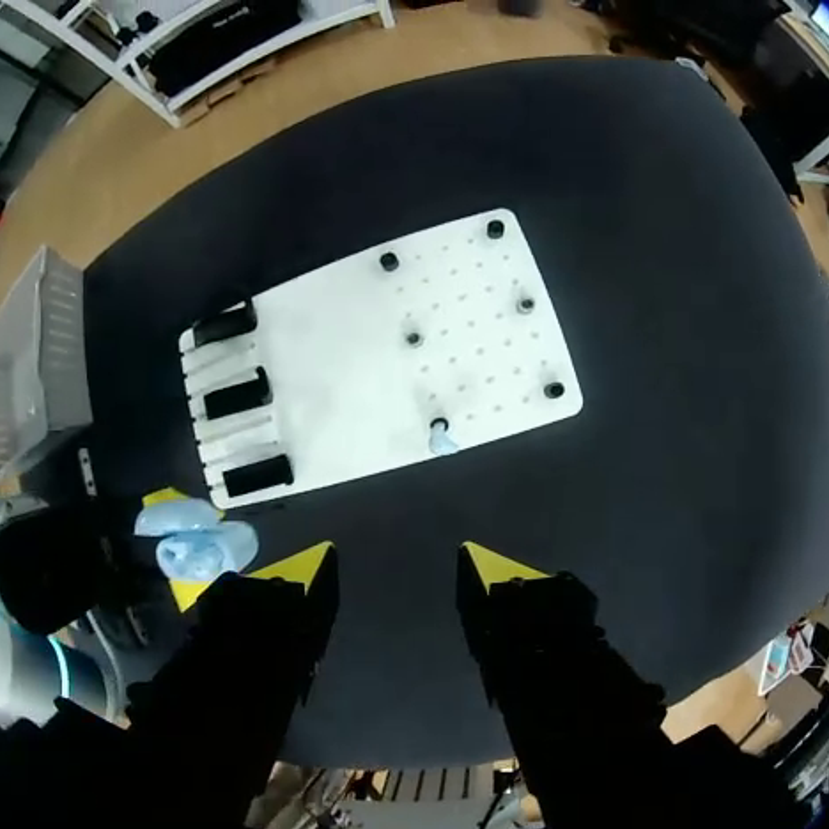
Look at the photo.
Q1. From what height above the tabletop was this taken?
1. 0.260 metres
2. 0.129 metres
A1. 1. 0.260 metres

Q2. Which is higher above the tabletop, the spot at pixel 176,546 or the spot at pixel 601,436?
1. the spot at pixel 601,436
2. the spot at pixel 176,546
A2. 2. the spot at pixel 176,546

